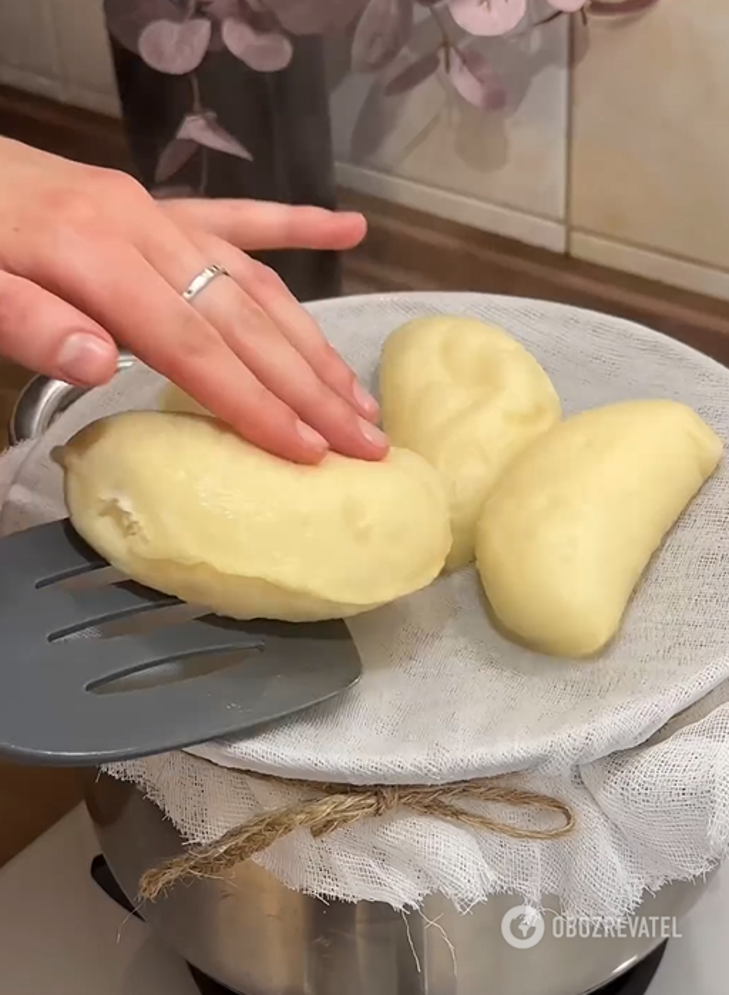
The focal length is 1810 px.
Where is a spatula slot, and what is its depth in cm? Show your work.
Position in the image: (172, 671)
Edge pixels: (87, 689), (262, 649)
Apparent size = √((262 − 87)² + (689 − 649)²) = 180 px
Actual size ≈ 5.0 cm
Depth = focal length × actual size / apparent size = 1810 × 5.0 / 180 = 50.3 cm
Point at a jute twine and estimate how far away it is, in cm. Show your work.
Position in the image: (345, 814)
Edge pixels: (144, 874), (563, 802)
Apparent size = √((563 − 144)² + (874 − 802)²) = 425 px
Actual size ≈ 11.6 cm
Depth = focal length × actual size / apparent size = 1810 × 11.6 / 425 = 49.4 cm
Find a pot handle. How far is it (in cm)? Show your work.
Position in the image: (47, 403)
Edge pixels: (9, 429), (130, 353)
Apparent size = √((130 − 9)² + (429 − 353)²) = 143 px
Actual size ≈ 5.1 cm
Depth = focal length × actual size / apparent size = 1810 × 5.1 / 143 = 64.6 cm
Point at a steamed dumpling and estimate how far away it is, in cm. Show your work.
Position in the image: (254, 520)
Edge pixels: (66, 483), (444, 554)
Apparent size = √((444 − 66)² + (554 − 483)²) = 385 px
Actual size ≈ 10.7 cm
Depth = focal length × actual size / apparent size = 1810 × 10.7 / 385 = 50.3 cm
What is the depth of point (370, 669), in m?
0.53
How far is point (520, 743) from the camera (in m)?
0.48
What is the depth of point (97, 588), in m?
0.51
